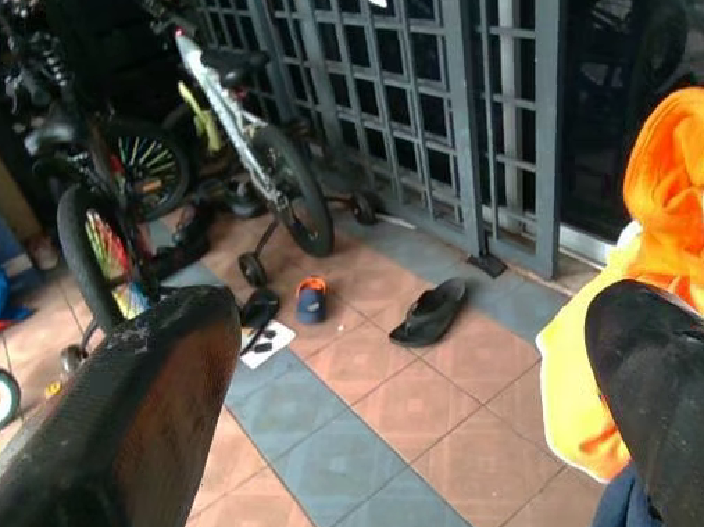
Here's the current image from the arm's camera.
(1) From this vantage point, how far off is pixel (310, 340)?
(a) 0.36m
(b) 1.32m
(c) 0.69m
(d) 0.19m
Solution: b
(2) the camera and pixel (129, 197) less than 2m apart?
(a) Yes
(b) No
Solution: a
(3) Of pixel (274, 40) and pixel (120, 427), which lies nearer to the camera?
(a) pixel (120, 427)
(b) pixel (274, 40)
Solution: a
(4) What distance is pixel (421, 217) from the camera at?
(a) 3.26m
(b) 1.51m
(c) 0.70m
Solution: b
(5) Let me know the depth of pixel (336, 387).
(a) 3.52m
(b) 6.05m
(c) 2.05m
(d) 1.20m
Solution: d
